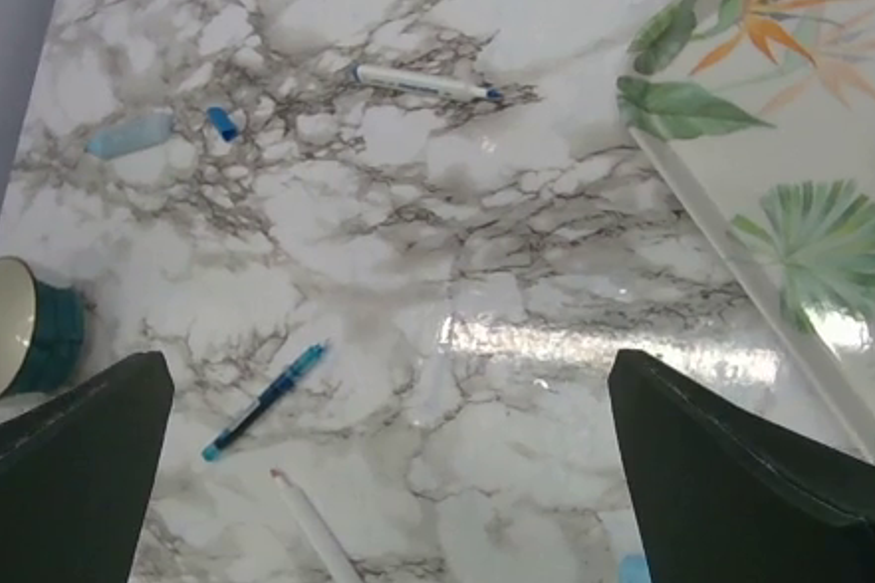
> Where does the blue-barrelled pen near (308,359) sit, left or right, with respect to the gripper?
left
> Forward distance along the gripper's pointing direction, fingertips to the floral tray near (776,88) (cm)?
21.9
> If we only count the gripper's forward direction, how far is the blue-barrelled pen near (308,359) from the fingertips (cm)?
18.9
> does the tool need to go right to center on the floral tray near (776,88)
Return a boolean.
True
